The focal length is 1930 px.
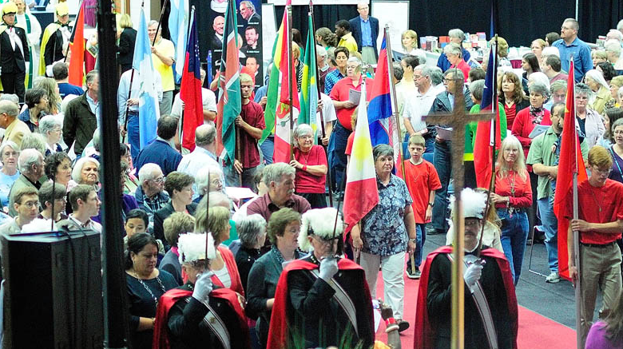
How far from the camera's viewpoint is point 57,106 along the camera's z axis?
2086cm

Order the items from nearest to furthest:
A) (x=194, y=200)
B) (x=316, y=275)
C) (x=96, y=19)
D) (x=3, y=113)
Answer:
(x=96, y=19) → (x=316, y=275) → (x=194, y=200) → (x=3, y=113)

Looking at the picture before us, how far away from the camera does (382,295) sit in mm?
17390

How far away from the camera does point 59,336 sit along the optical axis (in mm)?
6656

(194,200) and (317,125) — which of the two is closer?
(194,200)

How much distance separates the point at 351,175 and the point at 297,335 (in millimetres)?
4172

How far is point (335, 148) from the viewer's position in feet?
72.6

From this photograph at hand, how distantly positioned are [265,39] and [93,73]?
573 inches

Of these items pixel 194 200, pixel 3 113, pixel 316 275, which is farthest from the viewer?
pixel 3 113

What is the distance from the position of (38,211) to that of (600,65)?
1297cm

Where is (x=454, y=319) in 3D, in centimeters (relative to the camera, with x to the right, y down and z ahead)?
(47, 48, 639)

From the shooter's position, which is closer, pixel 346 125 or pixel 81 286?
pixel 81 286

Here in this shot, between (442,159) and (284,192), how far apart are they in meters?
7.23

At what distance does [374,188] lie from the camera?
47.8 ft

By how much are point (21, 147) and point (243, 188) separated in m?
2.22

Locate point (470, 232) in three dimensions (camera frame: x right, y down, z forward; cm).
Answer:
(92, 34, 1116)

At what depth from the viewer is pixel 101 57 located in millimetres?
6121

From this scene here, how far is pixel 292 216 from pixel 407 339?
3591mm

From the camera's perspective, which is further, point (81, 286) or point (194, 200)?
point (194, 200)

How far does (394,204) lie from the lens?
584 inches

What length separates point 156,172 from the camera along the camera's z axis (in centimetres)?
1490

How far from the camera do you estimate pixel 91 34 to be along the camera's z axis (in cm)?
2520

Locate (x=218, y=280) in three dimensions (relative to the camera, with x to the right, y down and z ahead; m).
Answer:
(-0.52, 0.60, 10.87)
